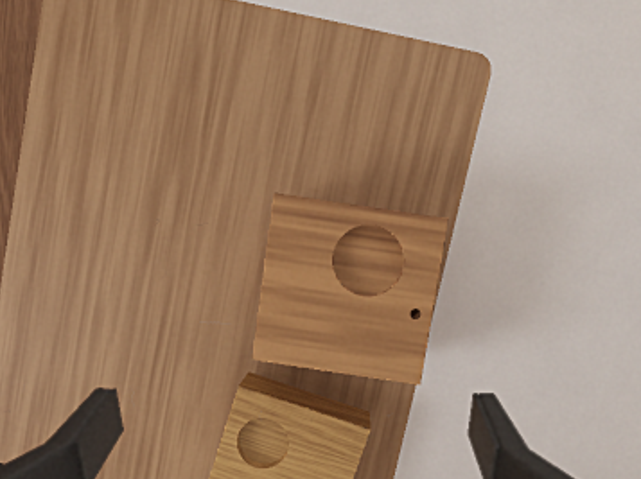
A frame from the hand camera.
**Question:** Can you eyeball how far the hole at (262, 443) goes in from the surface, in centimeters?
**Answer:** About 0.6 centimeters

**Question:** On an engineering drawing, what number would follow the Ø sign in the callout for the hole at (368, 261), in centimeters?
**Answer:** About 3.5 centimeters

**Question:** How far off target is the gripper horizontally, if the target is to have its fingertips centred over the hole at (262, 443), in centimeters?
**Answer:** About 8.8 centimeters

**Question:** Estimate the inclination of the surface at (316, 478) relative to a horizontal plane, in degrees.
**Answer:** About 0 deg

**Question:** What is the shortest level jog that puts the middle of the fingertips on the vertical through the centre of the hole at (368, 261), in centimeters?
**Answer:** About 3.5 centimeters

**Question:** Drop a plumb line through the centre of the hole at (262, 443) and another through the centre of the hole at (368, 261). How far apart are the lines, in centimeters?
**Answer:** About 12.2 centimeters

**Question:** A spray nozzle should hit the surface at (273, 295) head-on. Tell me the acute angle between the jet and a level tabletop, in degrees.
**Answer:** About 90 deg

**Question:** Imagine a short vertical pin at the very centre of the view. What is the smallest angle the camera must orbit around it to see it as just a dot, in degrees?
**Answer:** About 4 deg

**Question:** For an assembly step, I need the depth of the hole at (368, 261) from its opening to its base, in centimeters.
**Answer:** About 0.6 centimeters

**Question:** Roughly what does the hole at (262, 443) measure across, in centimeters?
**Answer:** About 3.0 centimeters

